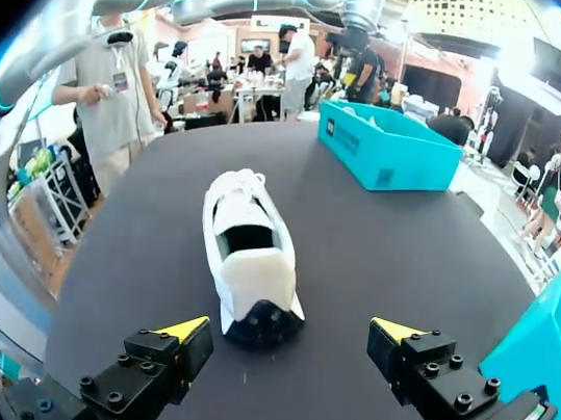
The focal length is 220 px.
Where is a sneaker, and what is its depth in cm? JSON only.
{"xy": [248, 253], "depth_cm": 15.9}
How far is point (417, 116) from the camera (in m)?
2.27
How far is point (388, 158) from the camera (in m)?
0.41
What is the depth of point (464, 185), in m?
1.27
